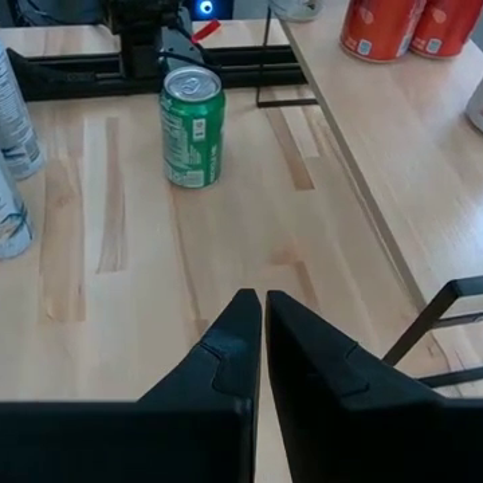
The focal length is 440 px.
the green can at pixel [192, 95] measured width = 58 mm.
max dimension of the green can at pixel [192, 95] = 124 mm.
